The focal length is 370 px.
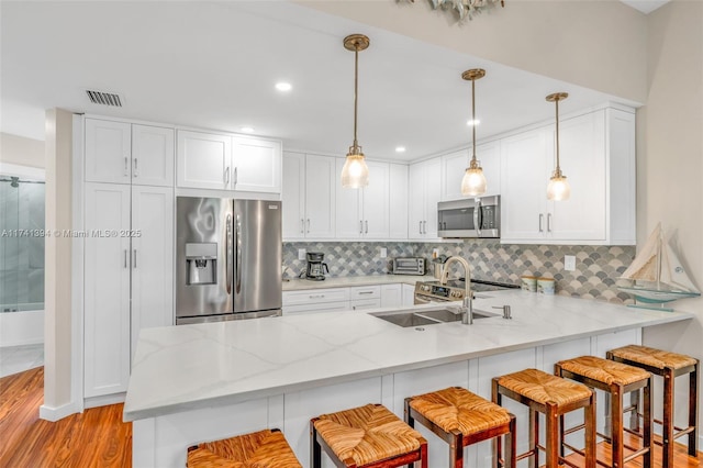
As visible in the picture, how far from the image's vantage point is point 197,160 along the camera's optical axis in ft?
10.8

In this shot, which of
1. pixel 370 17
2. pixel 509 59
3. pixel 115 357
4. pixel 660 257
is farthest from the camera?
pixel 115 357

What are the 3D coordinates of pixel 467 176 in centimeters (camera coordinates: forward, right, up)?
(214, 66, 33)

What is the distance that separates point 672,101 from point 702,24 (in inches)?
18.3

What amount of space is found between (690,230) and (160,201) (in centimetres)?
388

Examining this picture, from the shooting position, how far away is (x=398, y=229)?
4660 millimetres

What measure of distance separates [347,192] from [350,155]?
97.5 inches

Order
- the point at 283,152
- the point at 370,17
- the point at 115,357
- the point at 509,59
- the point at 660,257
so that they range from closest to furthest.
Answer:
the point at 370,17 → the point at 509,59 → the point at 660,257 → the point at 115,357 → the point at 283,152

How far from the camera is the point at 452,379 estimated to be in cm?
184

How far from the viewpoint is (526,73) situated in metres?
2.15

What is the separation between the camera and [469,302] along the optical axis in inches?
85.0

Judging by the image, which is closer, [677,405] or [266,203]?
[677,405]

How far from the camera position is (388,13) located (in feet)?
5.66

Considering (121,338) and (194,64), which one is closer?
(194,64)

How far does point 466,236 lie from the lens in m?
3.71

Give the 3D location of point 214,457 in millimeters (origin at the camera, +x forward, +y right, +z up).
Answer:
(1195, -436, -713)

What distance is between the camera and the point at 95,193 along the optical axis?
9.66 ft

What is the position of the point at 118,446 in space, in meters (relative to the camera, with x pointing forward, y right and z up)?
(2.48, -1.54, -1.41)

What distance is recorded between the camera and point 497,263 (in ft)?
12.7

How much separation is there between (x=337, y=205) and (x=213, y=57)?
242 centimetres

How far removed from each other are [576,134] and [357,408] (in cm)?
254

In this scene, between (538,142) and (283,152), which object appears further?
(283,152)

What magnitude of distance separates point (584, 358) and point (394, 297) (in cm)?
223
